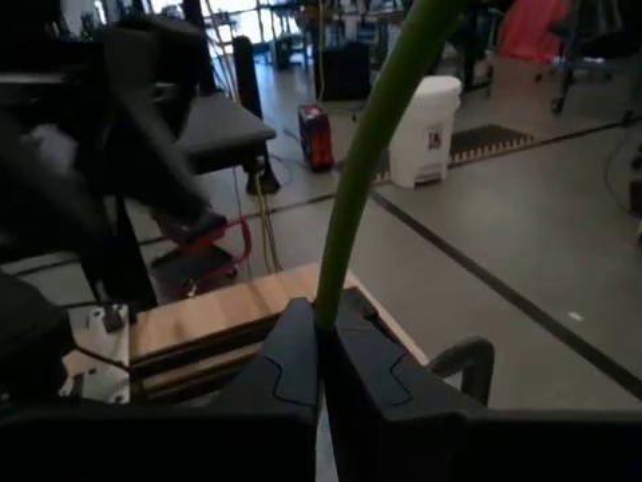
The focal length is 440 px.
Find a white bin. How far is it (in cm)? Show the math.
Location: (431, 127)
Endpoints: (412, 188), (434, 75)
Span in pixels = √((434 − 412)² + (188 − 75)²) = 115 px
Real span ≈ 68.7 cm
Distance from the camera = focal length × real span ÷ span in pixels = 440 × 68.7 ÷ 115 = 262.9 cm
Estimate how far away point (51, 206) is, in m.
0.10
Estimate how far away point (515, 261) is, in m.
2.00
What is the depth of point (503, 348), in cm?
158.1
